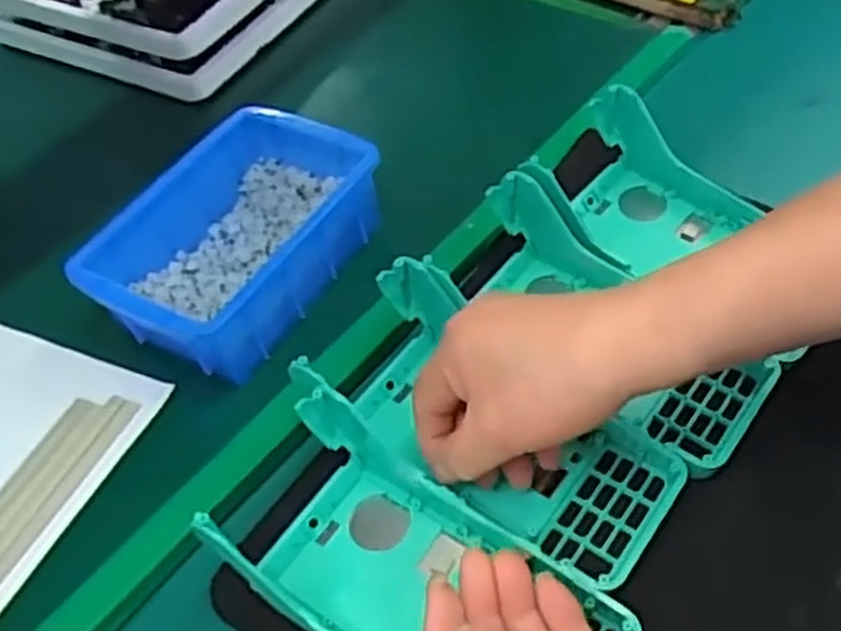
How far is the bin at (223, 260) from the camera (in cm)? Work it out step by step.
Edges: (327, 125), (138, 342)
Actual span: about 15.4 cm
Span in the image = sqrt((327 - 138)^2 + (342 - 125)^2) = 288 px
Focal length: about 850 px
Distance from the camera = focal length * actual span / span in the image = 850 * 15.4 / 288 = 45.5 cm
